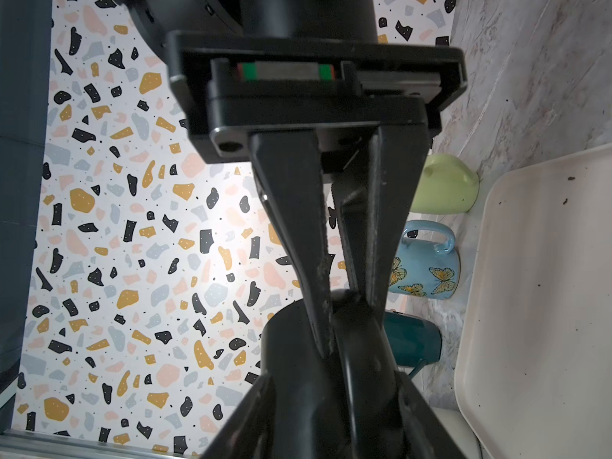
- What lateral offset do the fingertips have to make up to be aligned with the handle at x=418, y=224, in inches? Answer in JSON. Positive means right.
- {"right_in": 4.9}
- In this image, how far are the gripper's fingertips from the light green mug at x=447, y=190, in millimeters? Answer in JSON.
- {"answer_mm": 336}
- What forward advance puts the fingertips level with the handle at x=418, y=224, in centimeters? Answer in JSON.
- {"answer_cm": 27.4}
